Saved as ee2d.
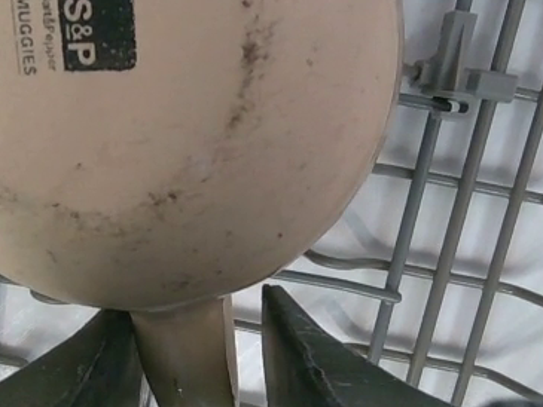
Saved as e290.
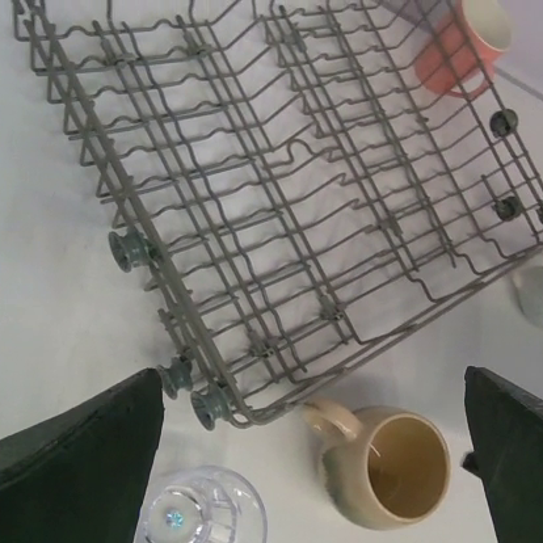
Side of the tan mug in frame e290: right.
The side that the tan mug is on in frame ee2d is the left.
